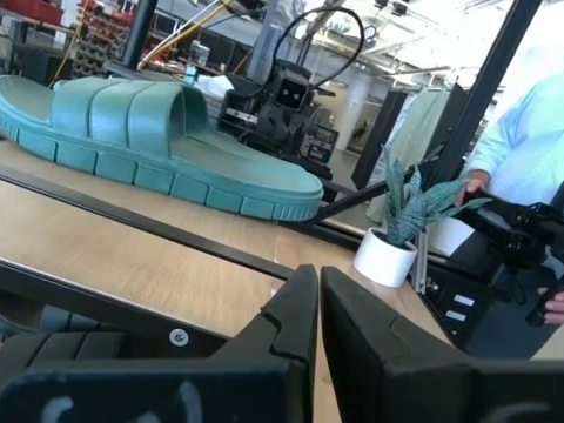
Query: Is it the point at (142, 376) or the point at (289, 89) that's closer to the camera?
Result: The point at (142, 376)
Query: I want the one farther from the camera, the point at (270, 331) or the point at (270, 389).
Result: The point at (270, 331)
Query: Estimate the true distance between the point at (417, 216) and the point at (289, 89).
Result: 0.321 m
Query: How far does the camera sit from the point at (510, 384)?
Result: 0.035 m
